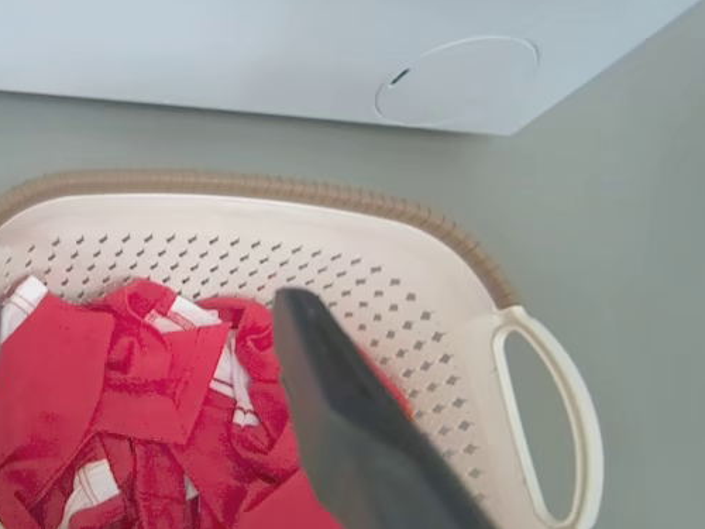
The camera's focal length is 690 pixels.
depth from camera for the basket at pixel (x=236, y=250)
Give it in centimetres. Seen from the camera, the basket at pixel (x=236, y=250) lies at a depth of 42.1 centimetres.
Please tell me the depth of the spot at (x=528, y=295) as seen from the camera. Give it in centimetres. The spot at (x=528, y=295) has a depth from the camera of 66.3 centimetres.
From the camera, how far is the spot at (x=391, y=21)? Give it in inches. From where the picture was taken, the spot at (x=391, y=21) is about 18.7 inches away.
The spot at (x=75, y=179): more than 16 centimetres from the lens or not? yes
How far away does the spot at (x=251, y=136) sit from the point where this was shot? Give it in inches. Looking through the camera, the spot at (x=251, y=136) is about 22.3 inches away.
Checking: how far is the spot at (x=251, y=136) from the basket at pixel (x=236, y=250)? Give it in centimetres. The actual distance between the spot at (x=251, y=136) and the basket at pixel (x=236, y=250) is close to 17.5 centimetres.
